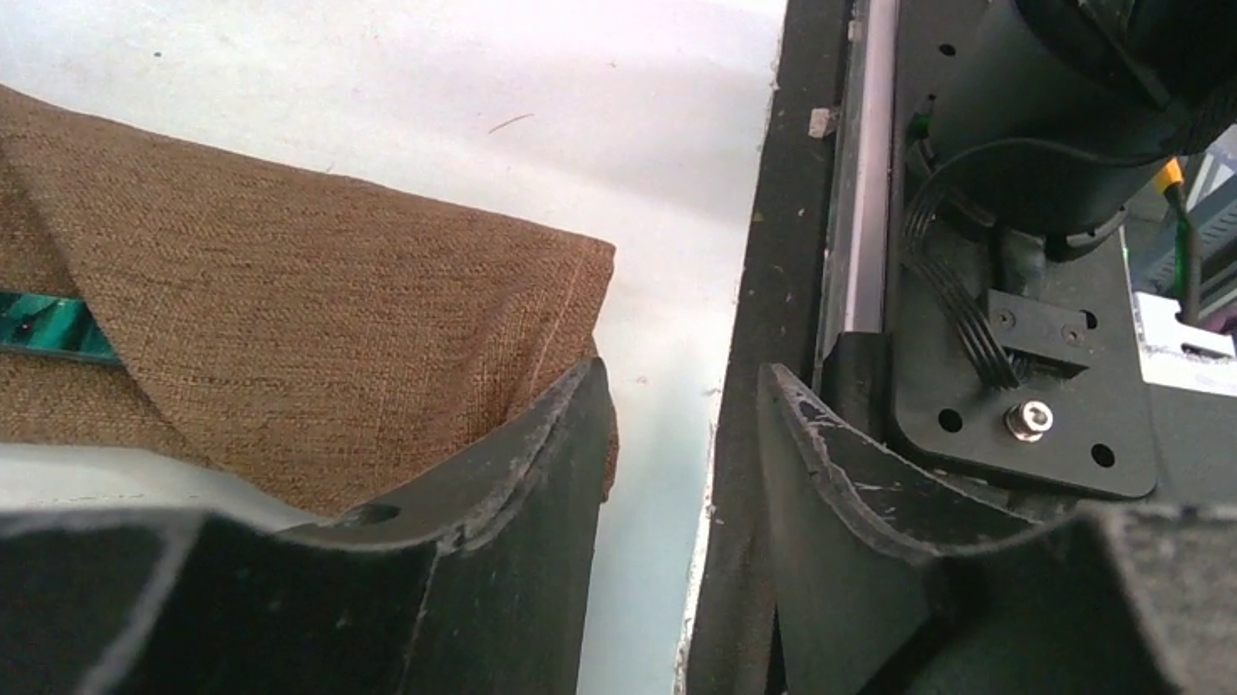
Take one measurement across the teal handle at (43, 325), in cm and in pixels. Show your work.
Actual size ≈ 1.2 cm
Opposite edges: (40, 354), (47, 297)
Size in pixels = √((47 - 40)² + (354 - 297)²) = 57 px
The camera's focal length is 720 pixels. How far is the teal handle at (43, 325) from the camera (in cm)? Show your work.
Depth = focal length × actual size / size in pixels = 720 × 1.2 / 57 = 15.2 cm
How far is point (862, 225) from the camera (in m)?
0.219
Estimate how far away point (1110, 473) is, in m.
0.178
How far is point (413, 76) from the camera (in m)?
0.229
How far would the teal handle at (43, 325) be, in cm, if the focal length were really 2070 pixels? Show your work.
Depth = focal length × actual size / size in pixels = 2070 × 1.2 / 57 = 43.6 cm
